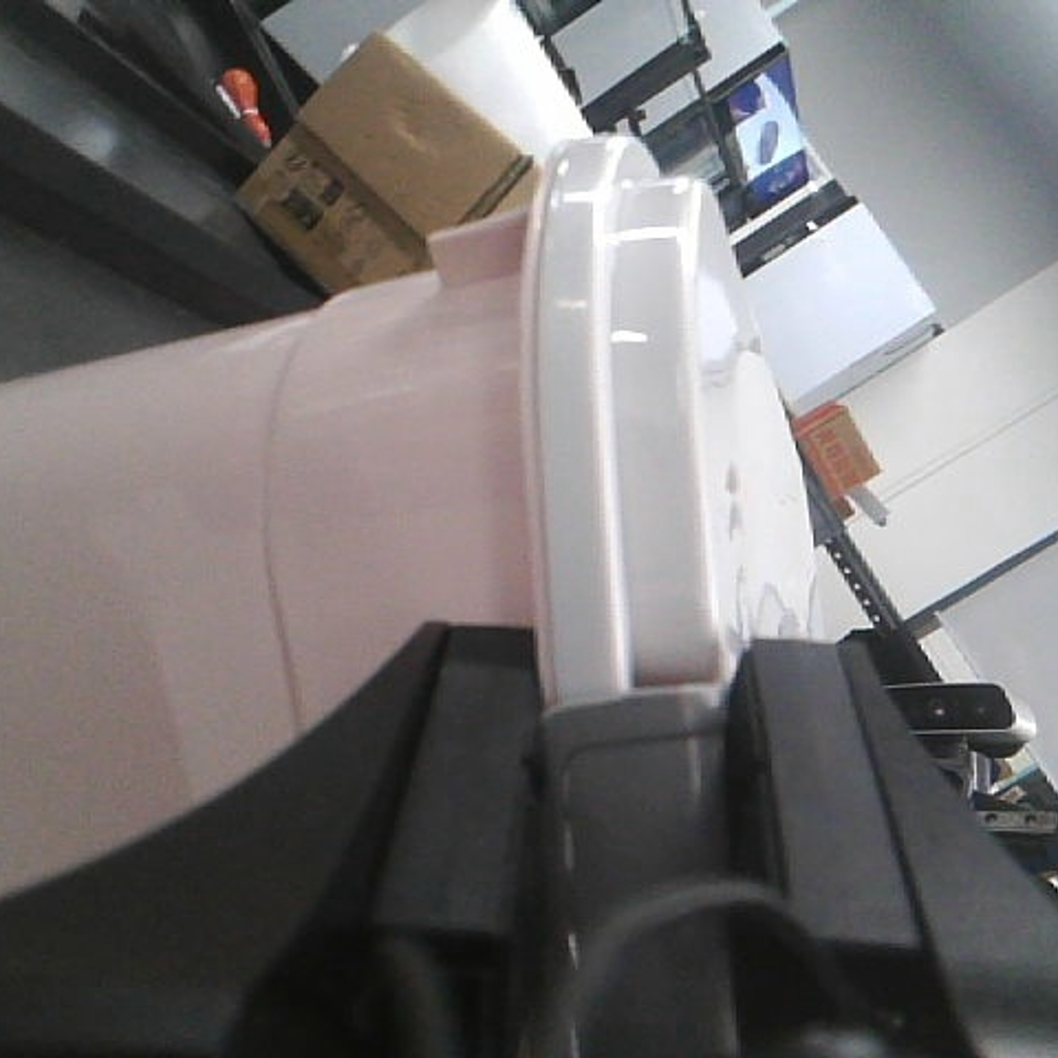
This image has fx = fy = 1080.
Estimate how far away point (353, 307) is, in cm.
16.9
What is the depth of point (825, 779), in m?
0.088
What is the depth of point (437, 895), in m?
0.077
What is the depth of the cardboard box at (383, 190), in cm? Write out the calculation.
Real span ≈ 23.3 cm
Edges: (312, 273), (460, 102)
Span in pixels = √((460 − 312)² + (273 − 102)²) = 226 px
Distance = focal length × real span ÷ span in pixels = 1080 × 23.3 ÷ 226 = 111.3 cm
